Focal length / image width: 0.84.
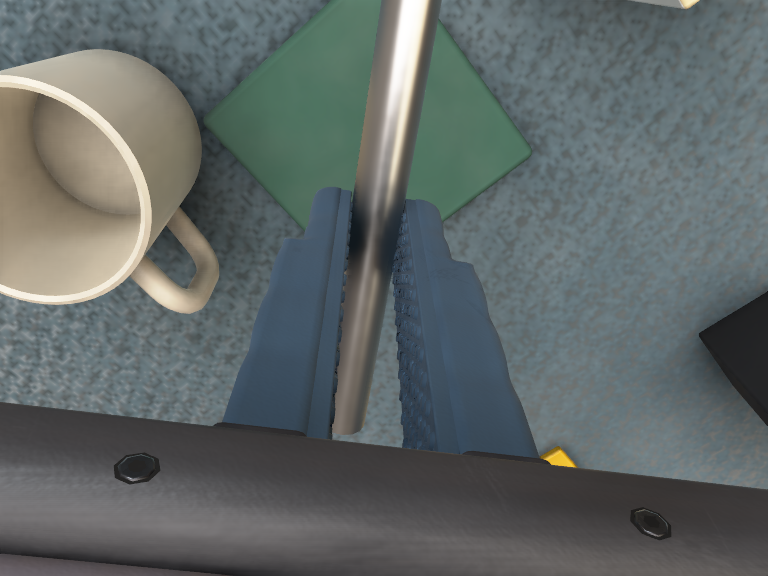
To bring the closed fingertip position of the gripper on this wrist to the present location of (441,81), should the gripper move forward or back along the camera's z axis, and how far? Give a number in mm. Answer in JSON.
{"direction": "forward", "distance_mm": 103}

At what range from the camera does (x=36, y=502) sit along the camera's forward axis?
6.4 centimetres

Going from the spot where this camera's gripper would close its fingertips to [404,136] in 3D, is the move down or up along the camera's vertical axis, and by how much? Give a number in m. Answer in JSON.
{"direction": "up", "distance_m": 0.024}

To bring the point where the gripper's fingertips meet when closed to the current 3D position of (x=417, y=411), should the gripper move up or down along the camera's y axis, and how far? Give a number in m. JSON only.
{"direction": "down", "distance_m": 0.042}

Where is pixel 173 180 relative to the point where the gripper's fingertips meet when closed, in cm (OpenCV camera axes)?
(-8.6, -2.7, 6.8)

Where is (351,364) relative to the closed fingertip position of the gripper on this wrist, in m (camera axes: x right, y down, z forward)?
(-0.007, 0.044, 0.007)

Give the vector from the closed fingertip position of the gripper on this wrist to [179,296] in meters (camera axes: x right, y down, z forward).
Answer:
(-0.085, 0.023, 0.071)

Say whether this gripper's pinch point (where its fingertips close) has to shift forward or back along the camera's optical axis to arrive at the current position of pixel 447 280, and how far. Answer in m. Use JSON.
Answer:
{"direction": "back", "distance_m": 0.057}

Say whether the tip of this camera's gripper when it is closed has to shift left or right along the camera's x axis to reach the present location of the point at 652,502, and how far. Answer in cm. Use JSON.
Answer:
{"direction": "right", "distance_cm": 3.6}

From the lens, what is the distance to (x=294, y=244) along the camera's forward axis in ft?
0.514

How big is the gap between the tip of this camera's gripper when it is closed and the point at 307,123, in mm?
132

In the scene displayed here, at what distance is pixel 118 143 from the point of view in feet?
0.765

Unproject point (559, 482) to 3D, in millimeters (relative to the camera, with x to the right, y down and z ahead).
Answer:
(21, 24, 79)

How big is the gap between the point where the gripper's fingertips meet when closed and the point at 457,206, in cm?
14.1

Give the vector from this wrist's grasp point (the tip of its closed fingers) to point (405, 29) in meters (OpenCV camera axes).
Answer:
(0.009, -0.048, -0.039)

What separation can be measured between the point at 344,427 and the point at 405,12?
135mm

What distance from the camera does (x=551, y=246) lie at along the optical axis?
35.9 centimetres

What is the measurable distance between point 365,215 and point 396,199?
0.010 m

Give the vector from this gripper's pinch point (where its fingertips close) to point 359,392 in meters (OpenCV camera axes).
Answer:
(-0.005, 0.055, 0.013)
